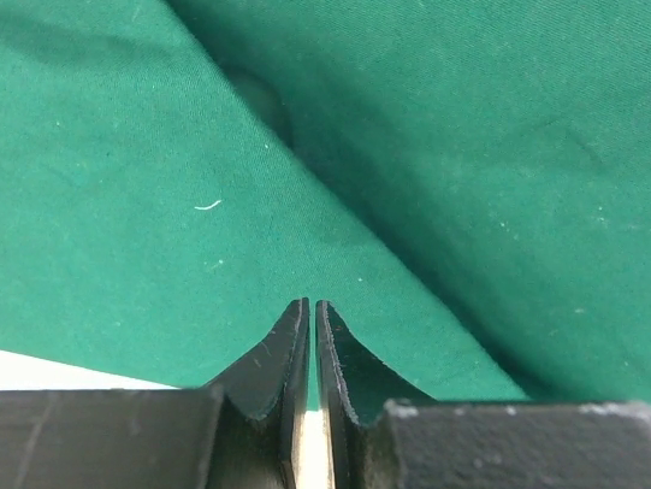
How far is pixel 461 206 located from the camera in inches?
8.07

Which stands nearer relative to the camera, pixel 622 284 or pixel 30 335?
pixel 622 284

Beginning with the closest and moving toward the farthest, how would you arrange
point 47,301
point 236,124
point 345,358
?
point 345,358, point 236,124, point 47,301

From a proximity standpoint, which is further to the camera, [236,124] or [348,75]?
[348,75]

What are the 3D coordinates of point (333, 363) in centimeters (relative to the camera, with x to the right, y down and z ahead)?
(0.2, 2.3, 9.2)

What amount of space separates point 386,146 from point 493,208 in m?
0.053

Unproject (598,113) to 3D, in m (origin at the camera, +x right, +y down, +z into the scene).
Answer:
(0.099, -0.047, 0.174)

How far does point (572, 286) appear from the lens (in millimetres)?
212

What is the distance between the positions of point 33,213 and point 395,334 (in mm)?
167

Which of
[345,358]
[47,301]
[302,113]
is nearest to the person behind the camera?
[345,358]

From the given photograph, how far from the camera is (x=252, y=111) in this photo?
15.7cm

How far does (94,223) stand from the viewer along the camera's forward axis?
20.1 cm

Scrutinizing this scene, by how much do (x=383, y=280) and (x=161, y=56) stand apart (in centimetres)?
11.2

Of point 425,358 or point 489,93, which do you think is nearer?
point 489,93

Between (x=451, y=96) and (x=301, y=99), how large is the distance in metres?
0.060

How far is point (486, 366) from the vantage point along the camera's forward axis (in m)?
0.197

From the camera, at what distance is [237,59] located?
7.65 inches

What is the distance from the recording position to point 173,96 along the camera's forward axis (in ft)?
0.523

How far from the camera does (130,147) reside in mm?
175

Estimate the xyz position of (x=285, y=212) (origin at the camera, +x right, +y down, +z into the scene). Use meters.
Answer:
(-0.015, -0.012, 0.174)

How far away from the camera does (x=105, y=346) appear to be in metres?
0.241

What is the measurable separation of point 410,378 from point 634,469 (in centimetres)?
18.3

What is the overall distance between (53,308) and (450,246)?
0.655 ft
